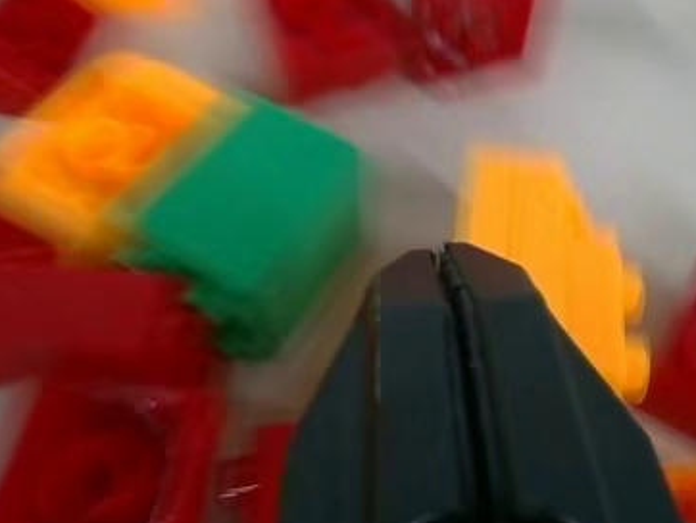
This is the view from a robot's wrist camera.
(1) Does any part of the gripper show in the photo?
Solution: Yes, its dark jaws can be seen.
(2) The green block at pixel [256, 225] is less than 2 inches from camera, true? (yes/no)
Solution: No.
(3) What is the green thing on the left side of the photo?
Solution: It is a plastic toy building brick.
(4) The point at [529, 16] vs the point at [485, 427], which is nearer the lens?
Solution: The point at [485, 427].
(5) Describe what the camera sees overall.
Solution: Colourful plastic toy bricks in red, green and yellow-orange are scattered over a pale surface. A dark gripper reaches in from the bottom edge. Much of the picture is blurred.
